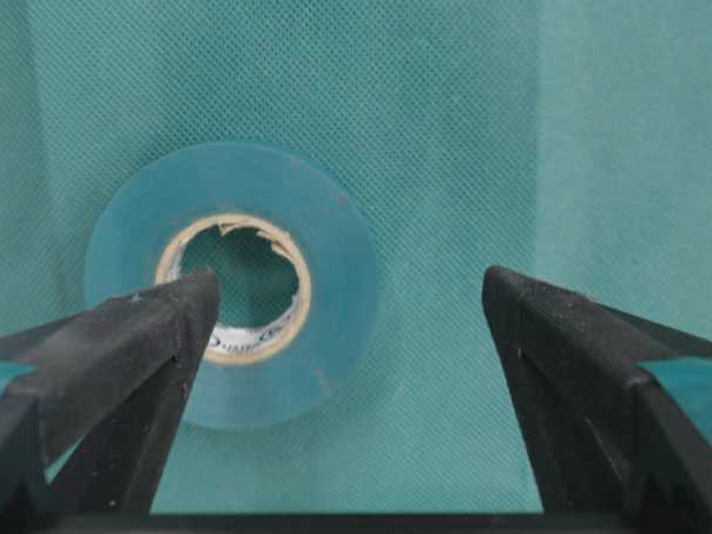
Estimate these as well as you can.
**Can you tell how far the spot at pixel (499, 243) is from the camera (centimeters)? Format: JSON**
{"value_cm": 20.0}

**Can you tell how far the teal tape roll located at (342, 277) is from the camera (centimeters)? Format: JSON**
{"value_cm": 18.2}

**Can you tell how far the spot at pixel (107, 66) is from the camera (centimeters)? Format: JSON**
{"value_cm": 18.6}

